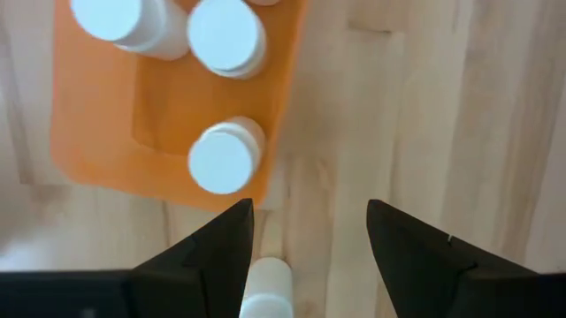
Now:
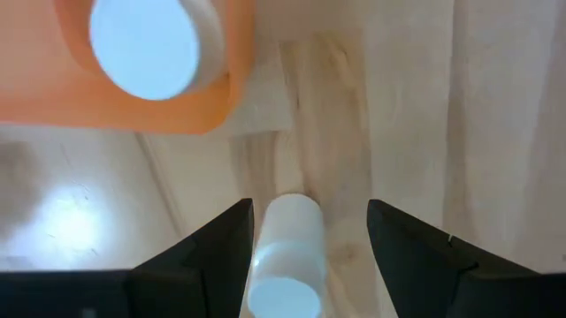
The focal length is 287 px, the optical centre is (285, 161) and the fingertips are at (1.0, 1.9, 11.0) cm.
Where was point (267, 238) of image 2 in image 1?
[251, 290]
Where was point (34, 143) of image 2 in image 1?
[74, 188]
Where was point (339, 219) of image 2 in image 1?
[303, 280]
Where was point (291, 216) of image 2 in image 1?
[269, 275]
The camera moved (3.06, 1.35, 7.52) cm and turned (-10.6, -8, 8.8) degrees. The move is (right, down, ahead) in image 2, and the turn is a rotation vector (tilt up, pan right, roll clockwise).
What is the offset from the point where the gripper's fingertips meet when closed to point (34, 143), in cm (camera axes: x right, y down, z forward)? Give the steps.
Same point in image 1: (74, 188)
Lens distortion: small
With the camera's turn undone = (74, 188) rotated by (10.6, 8, -8.8) degrees = (134, 161)
Disparity in x = 134 - 34 = 100 px
Pixels from centre = 134 - 285 = -151 px
Depth = (focal length · move right - pixels from centre · move ahead) / disparity = (287 · 3.06 - (-151) · 7.52) / 100 = (878.22 - (-1135.52)) / 100 = 2013.74 / 100 = 20.1 cm
Right of the camera ≈ -17.8 cm
Down from the camera ≈ -1.3 cm
Offset = (right, down, depth) - fingertips = (-17.8, -1.3, 20.1) - (1.0, 1.9, 11.0) = (-18.8, -3.2, 9.1) cm
Between the fingers? no
